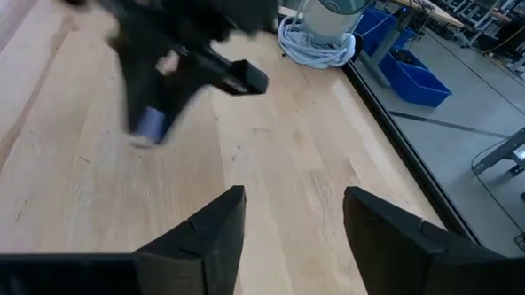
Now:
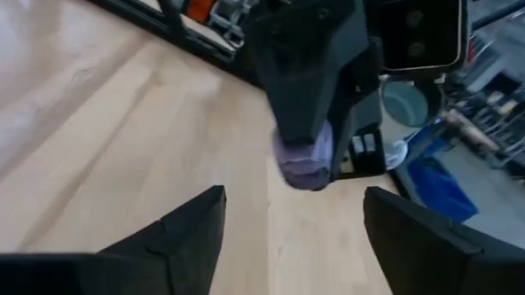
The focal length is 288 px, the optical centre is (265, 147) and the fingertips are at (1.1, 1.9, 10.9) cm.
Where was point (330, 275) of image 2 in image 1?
[286, 171]
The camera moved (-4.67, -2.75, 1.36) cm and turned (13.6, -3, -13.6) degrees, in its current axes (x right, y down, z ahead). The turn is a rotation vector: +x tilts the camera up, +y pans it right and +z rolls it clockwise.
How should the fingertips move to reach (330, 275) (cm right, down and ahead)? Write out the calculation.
Same point in image 1: (286, 171)
Lens distortion: small
With the camera's turn undone = (286, 171) rotated by (-13.6, 3, 13.6) degrees = (288, 249)
Parallax in x = 288 − 330 = -42 px
Pixels from centre = 288 − 265 = 23 px
Depth = (focal length × move right − pixels from centre × move ahead) / parallax = (288 × (-4.67) − 23 × 1.36) / (-42) = (-1344.96 − 31.28) / (-42) = -1376.24 / (-42) = 32.8 cm
Right of the camera ≈ 7.4 cm
Down from the camera ≈ 14.8 cm
From the fingertips = (right, down, depth) − fingertips = (7.4, 14.8, 32.8) − (1.1, 1.9, 10.9) = (6.3, 12.9, 21.9) cm
Between the fingers? no
